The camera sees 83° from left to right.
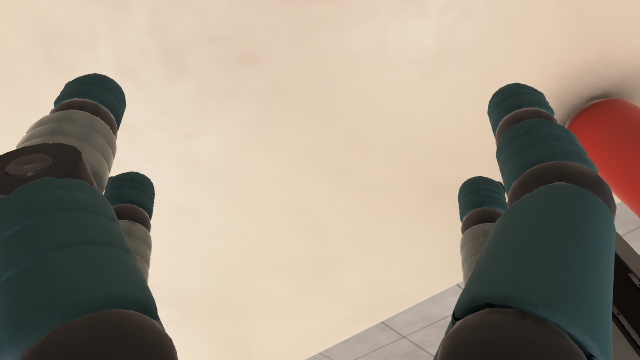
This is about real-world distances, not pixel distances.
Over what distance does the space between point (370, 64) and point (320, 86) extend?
4.4cm

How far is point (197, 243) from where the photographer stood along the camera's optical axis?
402 millimetres

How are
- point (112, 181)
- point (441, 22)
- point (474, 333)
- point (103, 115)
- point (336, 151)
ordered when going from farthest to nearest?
point (336, 151) → point (441, 22) → point (112, 181) → point (103, 115) → point (474, 333)

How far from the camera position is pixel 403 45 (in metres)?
0.277

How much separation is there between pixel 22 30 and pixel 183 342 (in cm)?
43.5

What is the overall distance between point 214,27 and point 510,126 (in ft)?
0.770

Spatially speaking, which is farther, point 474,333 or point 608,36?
point 608,36

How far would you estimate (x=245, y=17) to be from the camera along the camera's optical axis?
263 mm

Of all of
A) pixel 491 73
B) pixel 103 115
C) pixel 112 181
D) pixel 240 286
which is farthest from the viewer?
pixel 240 286

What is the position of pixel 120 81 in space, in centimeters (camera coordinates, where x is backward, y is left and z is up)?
(-29.0, 16.1, 7.9)

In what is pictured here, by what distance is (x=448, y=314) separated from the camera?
186.0cm

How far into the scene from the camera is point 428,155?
0.338 m

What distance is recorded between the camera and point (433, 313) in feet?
6.076

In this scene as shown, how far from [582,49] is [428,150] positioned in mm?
139

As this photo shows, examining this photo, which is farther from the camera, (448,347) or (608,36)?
(608,36)

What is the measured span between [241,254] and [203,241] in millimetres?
45

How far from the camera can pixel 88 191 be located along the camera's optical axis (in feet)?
0.219

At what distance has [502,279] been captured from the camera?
0.052 meters

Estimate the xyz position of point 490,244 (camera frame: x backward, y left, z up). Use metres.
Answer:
(-0.063, -0.030, -0.011)

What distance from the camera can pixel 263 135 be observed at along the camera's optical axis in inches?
12.66

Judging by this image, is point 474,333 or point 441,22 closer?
point 474,333

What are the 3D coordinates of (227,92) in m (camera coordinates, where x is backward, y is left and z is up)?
(-0.297, 0.076, 0.072)

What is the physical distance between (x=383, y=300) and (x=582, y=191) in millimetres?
437
